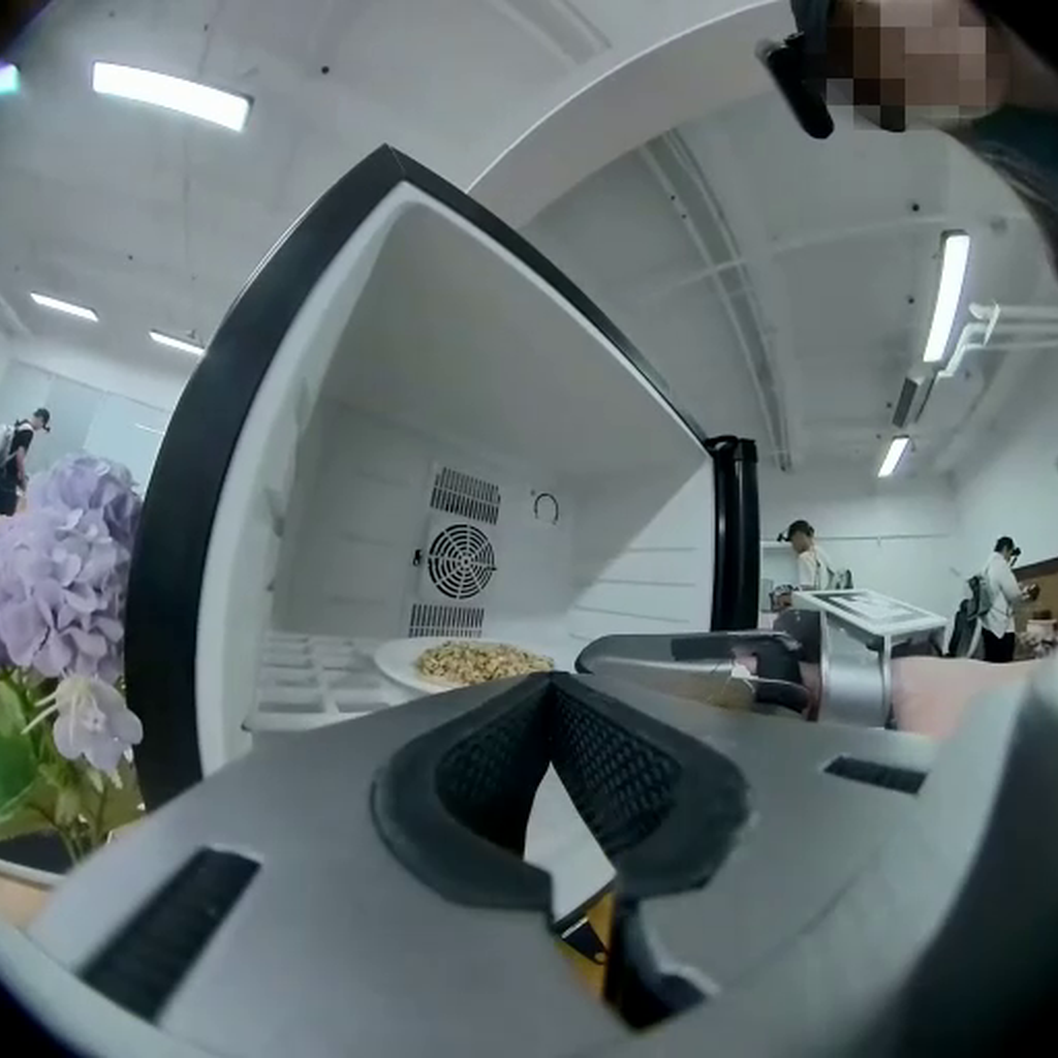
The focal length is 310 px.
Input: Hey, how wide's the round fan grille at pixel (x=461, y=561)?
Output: 7 cm
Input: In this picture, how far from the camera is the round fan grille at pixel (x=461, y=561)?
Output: 32 cm
